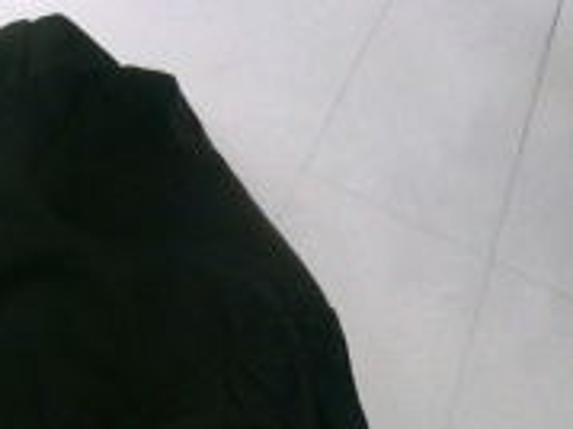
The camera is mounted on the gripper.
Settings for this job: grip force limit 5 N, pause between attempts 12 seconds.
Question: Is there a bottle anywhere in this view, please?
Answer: No, there isn't one.

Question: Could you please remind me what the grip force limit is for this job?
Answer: It's 5 N.

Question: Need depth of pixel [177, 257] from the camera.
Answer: 195 mm

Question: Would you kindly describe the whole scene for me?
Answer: A dark, nearly black piece of fabric fills the left and lower part of the view. It lies against a pale, light grey surface crossed by thin lines, which looks like a tiled floor. Nothing else is clearly visible.

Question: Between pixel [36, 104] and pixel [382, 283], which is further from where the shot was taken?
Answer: pixel [382, 283]

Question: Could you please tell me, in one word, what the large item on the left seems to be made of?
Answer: Fabric

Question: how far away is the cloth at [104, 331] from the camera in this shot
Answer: 175 mm

